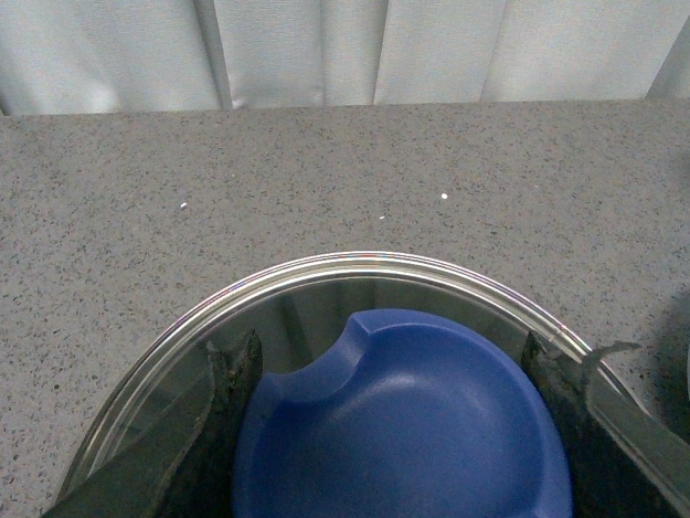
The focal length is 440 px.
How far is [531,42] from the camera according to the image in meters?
0.366

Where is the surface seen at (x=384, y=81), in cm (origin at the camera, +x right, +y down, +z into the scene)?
(3.4, -15.1, 37.7)

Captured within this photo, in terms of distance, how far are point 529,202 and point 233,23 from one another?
0.251 meters

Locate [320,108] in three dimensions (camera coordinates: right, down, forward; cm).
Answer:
(-2.1, -13.2, 39.0)

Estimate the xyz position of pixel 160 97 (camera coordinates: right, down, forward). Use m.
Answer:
(-0.155, -0.136, 0.373)

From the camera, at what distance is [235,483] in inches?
2.89

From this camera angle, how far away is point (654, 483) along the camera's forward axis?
0.199 ft

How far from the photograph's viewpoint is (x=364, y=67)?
1.233 ft

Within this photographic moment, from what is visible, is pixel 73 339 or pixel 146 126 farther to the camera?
pixel 146 126

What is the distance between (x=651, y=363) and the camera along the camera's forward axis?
0.236 m

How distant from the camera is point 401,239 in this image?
29.1 centimetres

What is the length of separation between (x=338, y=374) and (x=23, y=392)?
0.213 m

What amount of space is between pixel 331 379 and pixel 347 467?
1.6 centimetres

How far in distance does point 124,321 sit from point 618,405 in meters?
0.243

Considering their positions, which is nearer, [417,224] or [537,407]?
[537,407]

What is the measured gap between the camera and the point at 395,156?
348 mm

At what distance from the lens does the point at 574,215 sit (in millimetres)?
310

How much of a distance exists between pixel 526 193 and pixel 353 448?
0.289m

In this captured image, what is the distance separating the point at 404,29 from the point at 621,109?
0.720ft

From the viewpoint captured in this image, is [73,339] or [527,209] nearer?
[73,339]

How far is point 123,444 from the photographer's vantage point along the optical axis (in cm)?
12.6

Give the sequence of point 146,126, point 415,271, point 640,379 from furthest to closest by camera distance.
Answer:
point 146,126 → point 640,379 → point 415,271

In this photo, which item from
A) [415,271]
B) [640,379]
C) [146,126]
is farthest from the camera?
[146,126]
